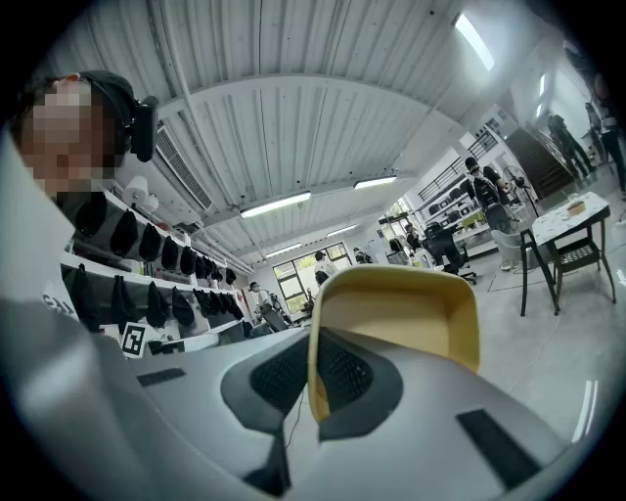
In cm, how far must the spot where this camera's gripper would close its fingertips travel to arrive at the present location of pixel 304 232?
448.3

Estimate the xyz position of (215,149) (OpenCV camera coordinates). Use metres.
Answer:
(-1.221, -1.264, 1.353)

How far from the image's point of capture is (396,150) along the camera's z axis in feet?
8.404

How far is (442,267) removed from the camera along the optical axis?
959mm

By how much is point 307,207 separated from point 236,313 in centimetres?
276.7

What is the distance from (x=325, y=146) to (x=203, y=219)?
2475 millimetres

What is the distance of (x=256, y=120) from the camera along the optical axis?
49.97 inches

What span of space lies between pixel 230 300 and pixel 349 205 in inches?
155.98

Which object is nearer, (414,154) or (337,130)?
(337,130)

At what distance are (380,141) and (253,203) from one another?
2.644 metres

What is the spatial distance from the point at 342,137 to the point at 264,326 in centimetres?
296.7

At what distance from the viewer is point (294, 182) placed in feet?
8.403

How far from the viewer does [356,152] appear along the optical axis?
234.5 cm

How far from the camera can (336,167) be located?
102.09 inches

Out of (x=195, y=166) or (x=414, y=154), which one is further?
(x=414, y=154)

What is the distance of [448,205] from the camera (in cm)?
277.4

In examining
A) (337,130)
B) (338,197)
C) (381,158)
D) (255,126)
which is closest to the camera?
(255,126)

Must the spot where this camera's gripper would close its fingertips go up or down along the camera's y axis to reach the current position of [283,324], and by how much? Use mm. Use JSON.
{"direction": "down", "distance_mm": 1156}

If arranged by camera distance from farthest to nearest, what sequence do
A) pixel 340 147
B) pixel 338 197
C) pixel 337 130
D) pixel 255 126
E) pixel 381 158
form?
pixel 338 197, pixel 381 158, pixel 340 147, pixel 337 130, pixel 255 126

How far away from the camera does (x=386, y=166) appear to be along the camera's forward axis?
10.099 ft

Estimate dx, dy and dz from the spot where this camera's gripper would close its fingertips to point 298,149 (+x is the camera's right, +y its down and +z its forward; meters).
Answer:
(-0.259, -1.598, 1.797)

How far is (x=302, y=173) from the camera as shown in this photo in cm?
243.1

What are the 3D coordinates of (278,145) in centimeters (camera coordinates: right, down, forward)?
(-52.5, -147.8, 171.1)

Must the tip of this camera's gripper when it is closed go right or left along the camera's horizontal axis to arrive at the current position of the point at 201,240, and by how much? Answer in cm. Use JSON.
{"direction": "left", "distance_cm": 209.9}

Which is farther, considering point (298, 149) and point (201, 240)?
point (201, 240)

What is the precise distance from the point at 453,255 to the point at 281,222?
3668 mm

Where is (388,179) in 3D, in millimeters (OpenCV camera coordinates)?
(1631, -1686, 2950)
